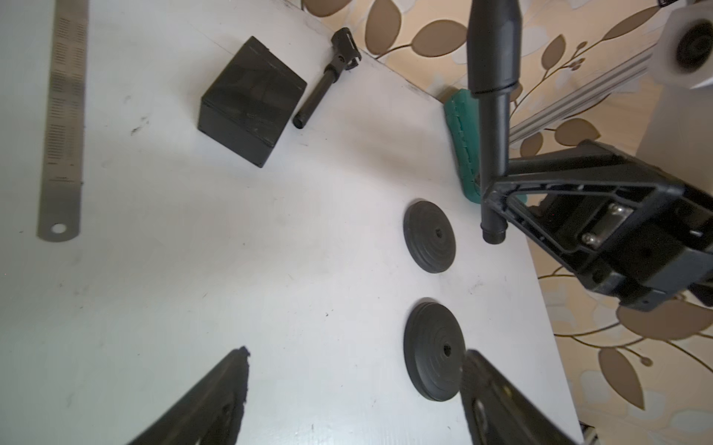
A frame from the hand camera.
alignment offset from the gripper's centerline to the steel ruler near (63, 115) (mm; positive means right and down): (-224, -70)
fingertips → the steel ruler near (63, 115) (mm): 275
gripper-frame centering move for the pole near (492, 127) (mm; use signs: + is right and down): (90, -67)
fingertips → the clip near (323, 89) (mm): 335
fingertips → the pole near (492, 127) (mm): 157
